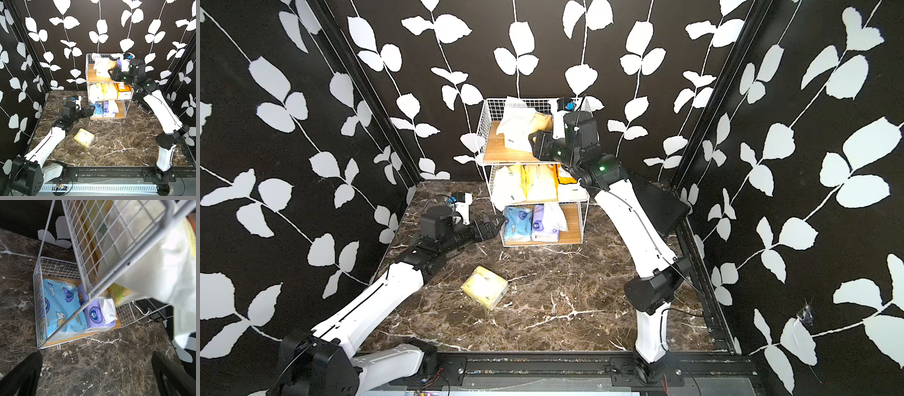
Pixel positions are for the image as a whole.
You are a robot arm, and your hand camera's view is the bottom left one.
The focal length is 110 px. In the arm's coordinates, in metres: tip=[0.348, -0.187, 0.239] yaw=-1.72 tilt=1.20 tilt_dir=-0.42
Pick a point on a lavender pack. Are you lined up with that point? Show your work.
Lavender pack: pixel (94, 315)
Going straight down, the gripper lands at: (41, 374)
Gap right in the image ≈ 0.085 m
Gap up in the image ≈ 0.124 m
Image right, in the arm's axes = (cos(yaw), sin(yaw)) = (cos(-1.72), sin(-1.72)) = (-0.149, -0.989)
Image up, in the arm's axes = (-sin(yaw), cos(yaw)) = (0.989, -0.149)
Move = gap right × image right + gap up × image up = 0.085 × (-0.149, -0.989) + 0.124 × (0.989, -0.149) = (0.110, -0.103) m
New position = tip + move = (0.348, -0.187) + (0.110, -0.103) = (0.458, -0.290) m
Length of the move = √(0.110² + (-0.103)²) = 0.151 m
Lined up (within 0.02 m)? 0.151 ≥ 0.02, so no
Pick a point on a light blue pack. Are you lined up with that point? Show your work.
Light blue pack: pixel (62, 308)
Going straight down, the gripper lands at: (41, 374)
Gap right in the image ≈ -0.002 m
Gap up in the image ≈ 0.122 m
Image right, in the arm's axes = (cos(yaw), sin(yaw)) = (cos(-1.72), sin(-1.72)) = (-0.149, -0.989)
Image up, in the arm's axes = (-sin(yaw), cos(yaw)) = (0.989, -0.149)
Move = gap right × image right + gap up × image up = -0.002 × (-0.149, -0.989) + 0.122 × (0.989, -0.149) = (0.121, -0.016) m
New position = tip + move = (0.348, -0.187) + (0.121, -0.016) = (0.469, -0.203) m
Length of the move = √(0.121² + (-0.016)²) = 0.122 m
Lined up (within 0.02 m)? 0.122 ≥ 0.02, so no
